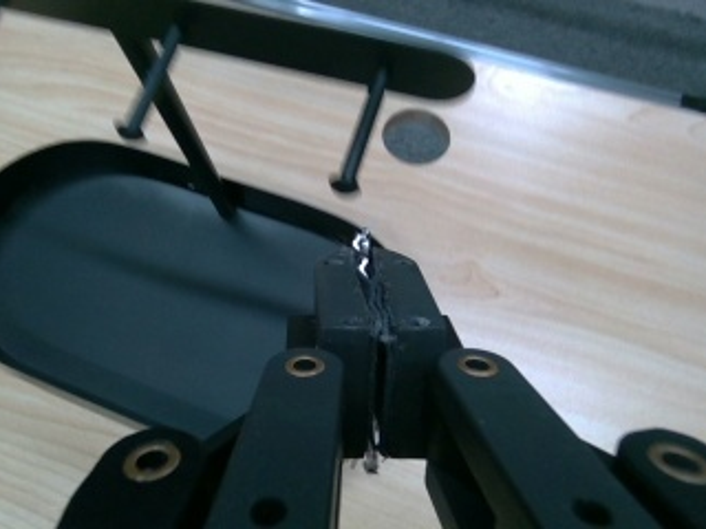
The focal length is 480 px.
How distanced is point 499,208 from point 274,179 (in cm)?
15.8

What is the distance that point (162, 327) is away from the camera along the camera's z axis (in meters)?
0.296

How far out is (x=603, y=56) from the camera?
4.166 ft

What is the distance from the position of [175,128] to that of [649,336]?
0.301 meters

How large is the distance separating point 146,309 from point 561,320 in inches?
10.34

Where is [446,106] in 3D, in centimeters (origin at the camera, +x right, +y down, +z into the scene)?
(7.0, -11.9, 36.6)

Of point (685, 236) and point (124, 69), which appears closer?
point (685, 236)

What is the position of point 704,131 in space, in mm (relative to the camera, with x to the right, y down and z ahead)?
(257, -98, 366)

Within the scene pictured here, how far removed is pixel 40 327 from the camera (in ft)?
0.968

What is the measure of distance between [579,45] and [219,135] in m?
1.251

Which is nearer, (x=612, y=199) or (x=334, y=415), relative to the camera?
(x=334, y=415)

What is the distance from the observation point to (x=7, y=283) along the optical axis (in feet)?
1.002

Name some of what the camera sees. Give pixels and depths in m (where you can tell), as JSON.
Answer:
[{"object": "black oval tray", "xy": [20, 364], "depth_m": 0.285}, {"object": "thin silvery chain", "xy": [365, 256]}, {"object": "pale wooden table", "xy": [607, 254], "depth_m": 0.326}, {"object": "black bar", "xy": [318, 42], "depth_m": 0.152}, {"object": "slanted black post", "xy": [182, 117], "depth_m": 0.220}]

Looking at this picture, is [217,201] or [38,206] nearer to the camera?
[217,201]

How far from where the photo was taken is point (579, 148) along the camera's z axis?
1.169 feet

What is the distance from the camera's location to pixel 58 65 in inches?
14.79

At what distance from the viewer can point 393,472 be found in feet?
0.891

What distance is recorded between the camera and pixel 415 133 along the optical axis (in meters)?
0.356
